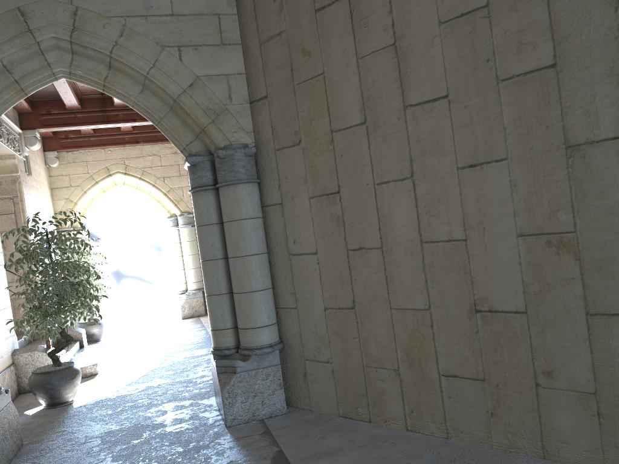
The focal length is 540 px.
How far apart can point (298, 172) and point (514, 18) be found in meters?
1.47

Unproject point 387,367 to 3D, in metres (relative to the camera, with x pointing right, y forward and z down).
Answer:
(0.43, 2.98, 0.62)

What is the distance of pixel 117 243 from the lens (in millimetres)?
10448

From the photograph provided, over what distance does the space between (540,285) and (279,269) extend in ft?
5.56

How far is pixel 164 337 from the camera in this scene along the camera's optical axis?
732 centimetres

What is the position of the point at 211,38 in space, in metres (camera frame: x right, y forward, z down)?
(-0.61, 3.36, -1.37)

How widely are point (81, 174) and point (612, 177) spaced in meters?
8.12

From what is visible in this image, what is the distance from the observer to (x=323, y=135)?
3.10m

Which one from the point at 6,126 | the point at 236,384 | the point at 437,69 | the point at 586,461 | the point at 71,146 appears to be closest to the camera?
the point at 586,461

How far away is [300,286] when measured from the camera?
3400 mm

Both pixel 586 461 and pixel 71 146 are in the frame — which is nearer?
pixel 586 461

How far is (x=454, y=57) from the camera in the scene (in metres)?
2.47

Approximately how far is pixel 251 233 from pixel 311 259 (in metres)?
0.43

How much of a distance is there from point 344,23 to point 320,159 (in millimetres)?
746

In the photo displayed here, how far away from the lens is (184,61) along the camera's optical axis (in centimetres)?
331

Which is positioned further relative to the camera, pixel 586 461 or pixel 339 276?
pixel 339 276

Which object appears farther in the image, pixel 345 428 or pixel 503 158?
pixel 345 428

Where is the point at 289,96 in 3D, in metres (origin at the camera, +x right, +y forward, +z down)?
(-0.12, 3.26, -0.98)

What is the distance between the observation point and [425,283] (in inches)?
108

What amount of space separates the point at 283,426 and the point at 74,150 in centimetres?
686

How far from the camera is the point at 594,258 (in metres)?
2.15

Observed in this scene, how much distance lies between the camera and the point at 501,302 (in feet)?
8.06

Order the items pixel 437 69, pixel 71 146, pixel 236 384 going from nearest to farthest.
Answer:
pixel 437 69
pixel 236 384
pixel 71 146
